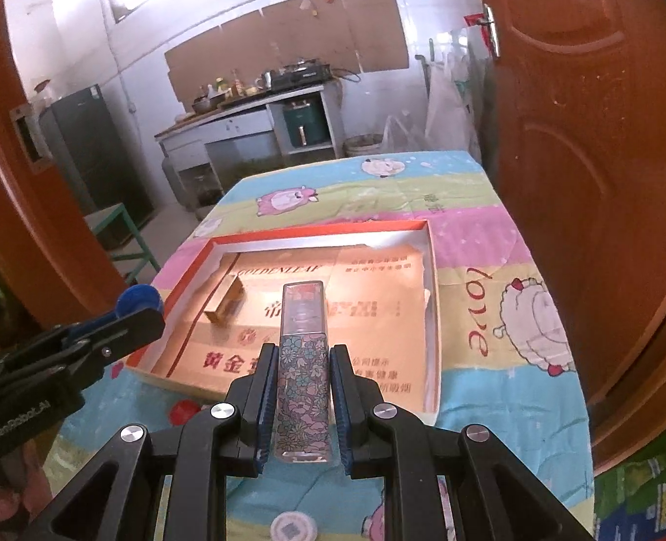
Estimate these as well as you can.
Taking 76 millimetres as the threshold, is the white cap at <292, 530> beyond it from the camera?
Yep.
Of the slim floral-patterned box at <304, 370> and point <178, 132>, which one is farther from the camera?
Point <178, 132>.
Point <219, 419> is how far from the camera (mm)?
About 71 millimetres.
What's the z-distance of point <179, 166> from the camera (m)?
About 1.849 metres.
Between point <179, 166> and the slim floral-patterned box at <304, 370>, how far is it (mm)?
About 2180 millimetres.
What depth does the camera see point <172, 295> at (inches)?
About 13.1 inches.
